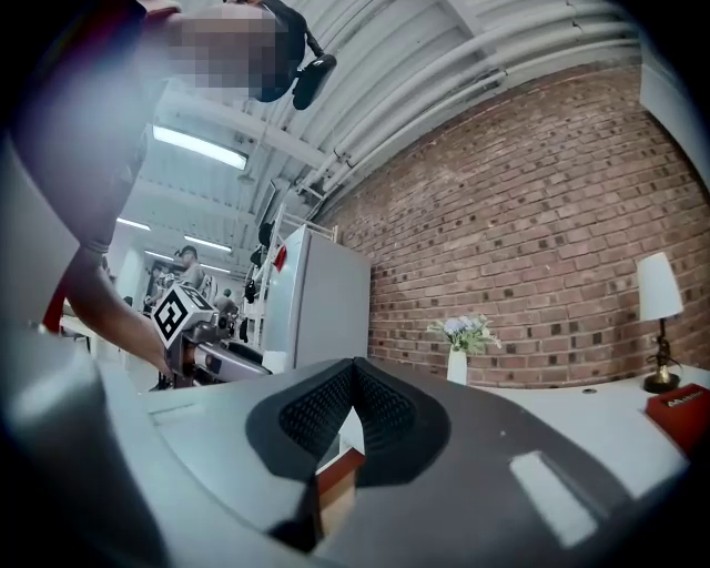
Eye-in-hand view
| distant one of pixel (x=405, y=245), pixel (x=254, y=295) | pixel (x=254, y=295) |
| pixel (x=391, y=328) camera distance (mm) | 1041 |
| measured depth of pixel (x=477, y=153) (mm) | 760 |
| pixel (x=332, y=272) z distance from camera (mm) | 959 |
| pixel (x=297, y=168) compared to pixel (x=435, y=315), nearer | pixel (x=435, y=315) |
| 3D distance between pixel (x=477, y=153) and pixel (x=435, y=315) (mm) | 1035 |
